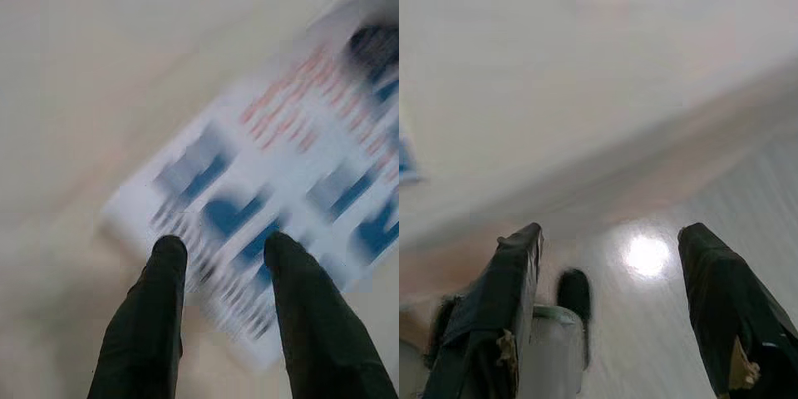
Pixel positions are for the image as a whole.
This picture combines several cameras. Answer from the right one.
**Camera-to-pale floor @ [776, 190] range?
A. 0.715 metres
B. 1.391 metres
C. 0.189 metres
D. 0.368 metres**
A

**Is it the surface at [499, 269] or the surface at [555, 276] that's closer to the camera?
A. the surface at [499, 269]
B. the surface at [555, 276]**
A

**The surface at [652, 349] vs the surface at [421, 171]: is the first one nearer the camera?
A. Yes
B. No**
B

**Depth estimate for the surface at [632, 259], please.
A. 1.251 metres
B. 0.695 metres**
B

**What distance separates the surface at [603, 355] from the camera?
A. 1.137 metres
B. 0.667 metres**
B

